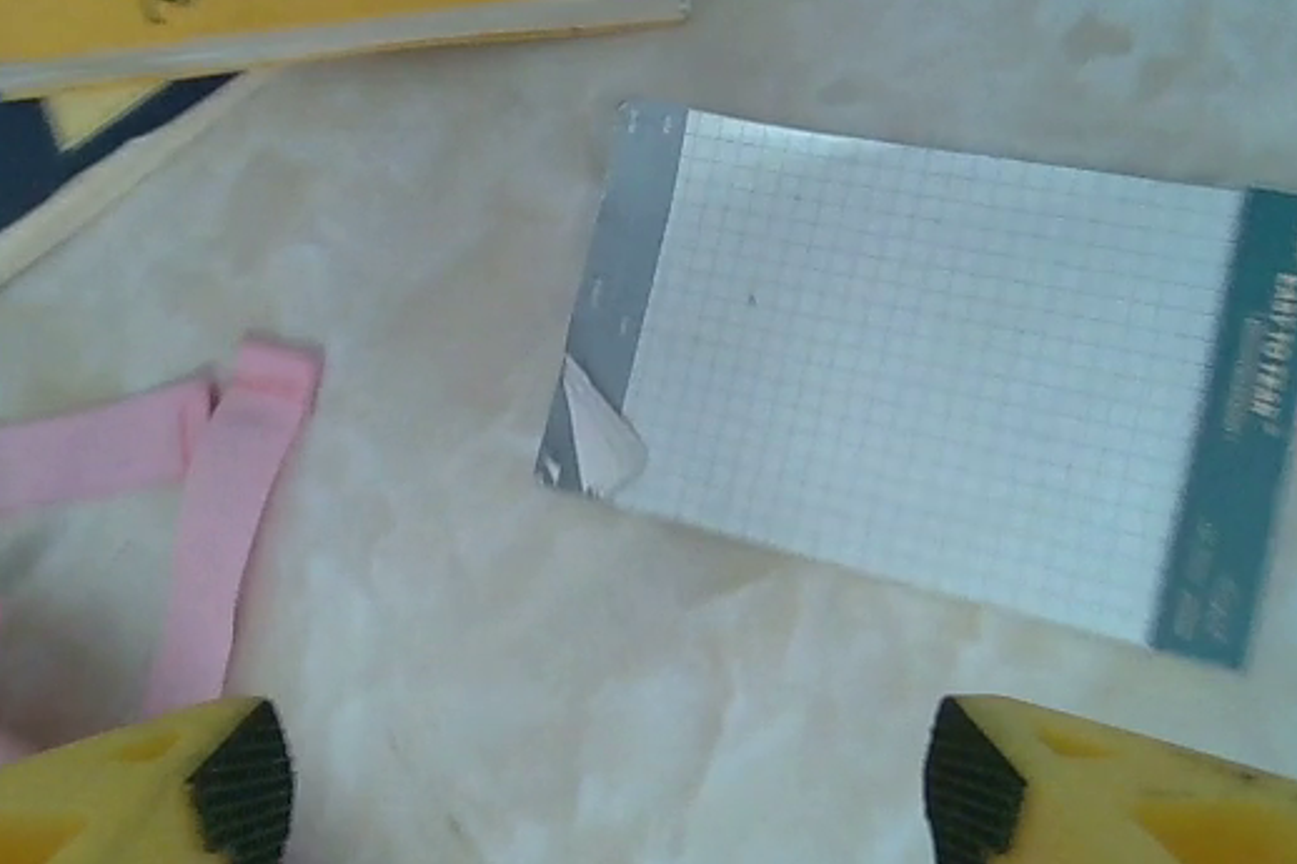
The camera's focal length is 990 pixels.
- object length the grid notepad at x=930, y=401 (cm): 15.0
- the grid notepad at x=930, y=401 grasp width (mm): 95
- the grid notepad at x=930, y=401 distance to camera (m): 0.214
